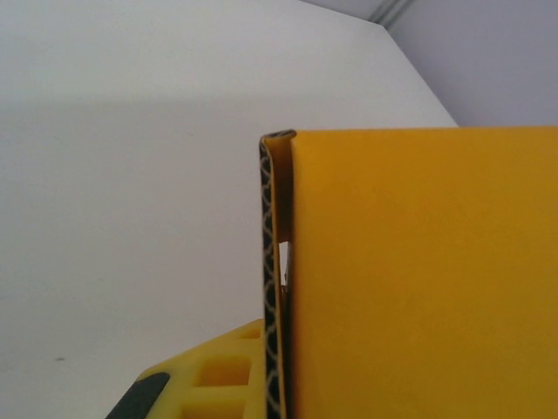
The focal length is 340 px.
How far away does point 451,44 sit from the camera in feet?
1.97

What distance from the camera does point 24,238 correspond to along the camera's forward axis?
15.6 centimetres

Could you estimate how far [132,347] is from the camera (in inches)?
6.21

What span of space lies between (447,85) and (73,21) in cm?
60.0

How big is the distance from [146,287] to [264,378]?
13.3 cm

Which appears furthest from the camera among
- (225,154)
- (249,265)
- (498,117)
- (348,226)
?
(498,117)

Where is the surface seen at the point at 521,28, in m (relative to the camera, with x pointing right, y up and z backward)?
(0.386, 0.284, -0.531)

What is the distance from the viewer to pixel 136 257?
18.2 cm

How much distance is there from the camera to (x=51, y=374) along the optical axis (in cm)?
13.6

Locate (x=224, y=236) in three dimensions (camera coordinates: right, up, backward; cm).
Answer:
(-3.4, -1.7, -22.3)

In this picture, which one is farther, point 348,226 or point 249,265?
point 249,265

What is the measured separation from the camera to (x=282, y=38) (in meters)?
0.44

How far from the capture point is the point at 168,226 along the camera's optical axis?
0.665ft

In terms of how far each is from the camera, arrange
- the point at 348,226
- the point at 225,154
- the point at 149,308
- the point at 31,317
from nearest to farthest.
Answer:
the point at 348,226 < the point at 31,317 < the point at 149,308 < the point at 225,154

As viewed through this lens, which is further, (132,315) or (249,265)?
(249,265)

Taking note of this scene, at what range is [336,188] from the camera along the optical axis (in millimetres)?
73

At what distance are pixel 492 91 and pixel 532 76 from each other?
5.6 cm

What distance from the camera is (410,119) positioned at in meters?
0.52

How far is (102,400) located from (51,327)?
0.04 meters

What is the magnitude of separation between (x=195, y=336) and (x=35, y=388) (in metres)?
0.07

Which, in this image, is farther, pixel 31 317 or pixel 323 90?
pixel 323 90

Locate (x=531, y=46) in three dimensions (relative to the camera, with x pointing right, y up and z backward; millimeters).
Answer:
(399, 254, -530)
